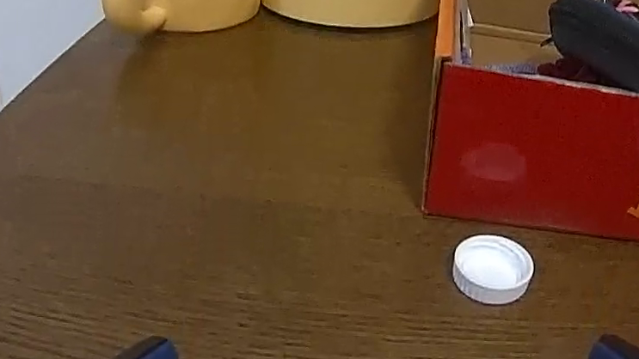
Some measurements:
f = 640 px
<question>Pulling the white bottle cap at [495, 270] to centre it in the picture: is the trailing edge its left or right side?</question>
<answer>right</answer>
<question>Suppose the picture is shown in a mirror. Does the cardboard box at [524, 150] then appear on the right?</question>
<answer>no</answer>
